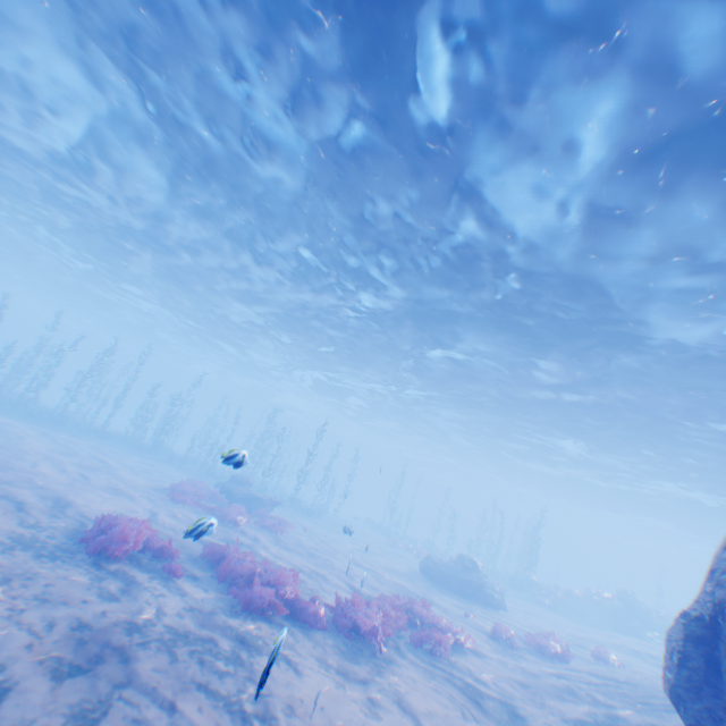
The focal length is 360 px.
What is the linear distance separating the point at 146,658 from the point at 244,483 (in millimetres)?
18127

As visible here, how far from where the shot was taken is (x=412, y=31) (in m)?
7.94

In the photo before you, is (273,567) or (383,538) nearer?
(273,567)

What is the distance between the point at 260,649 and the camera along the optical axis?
7098mm

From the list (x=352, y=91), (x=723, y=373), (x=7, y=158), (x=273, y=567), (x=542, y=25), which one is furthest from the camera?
(x=7, y=158)

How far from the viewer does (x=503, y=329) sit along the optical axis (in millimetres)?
17641

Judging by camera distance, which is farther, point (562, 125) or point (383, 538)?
point (383, 538)

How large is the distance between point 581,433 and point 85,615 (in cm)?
2949

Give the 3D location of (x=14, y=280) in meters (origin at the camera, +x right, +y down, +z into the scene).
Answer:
(-48.14, -11.35, 50.09)

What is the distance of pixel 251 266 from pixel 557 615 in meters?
33.4

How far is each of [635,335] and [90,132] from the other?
23748 millimetres

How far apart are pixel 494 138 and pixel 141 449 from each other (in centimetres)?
3283

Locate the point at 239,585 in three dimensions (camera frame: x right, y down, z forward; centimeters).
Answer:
(-309, 560, 912)

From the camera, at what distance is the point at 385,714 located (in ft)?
21.5

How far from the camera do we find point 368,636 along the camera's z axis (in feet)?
30.5

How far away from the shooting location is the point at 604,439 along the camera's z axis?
2636cm

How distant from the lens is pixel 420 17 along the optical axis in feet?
25.2

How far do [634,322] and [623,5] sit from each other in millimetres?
10596

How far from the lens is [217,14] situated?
356 inches

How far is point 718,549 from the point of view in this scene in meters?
6.51

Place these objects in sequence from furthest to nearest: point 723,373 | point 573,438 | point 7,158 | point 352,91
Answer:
1. point 573,438
2. point 7,158
3. point 723,373
4. point 352,91

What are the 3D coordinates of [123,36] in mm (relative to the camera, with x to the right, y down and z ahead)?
(-6945, -9441, 10508)
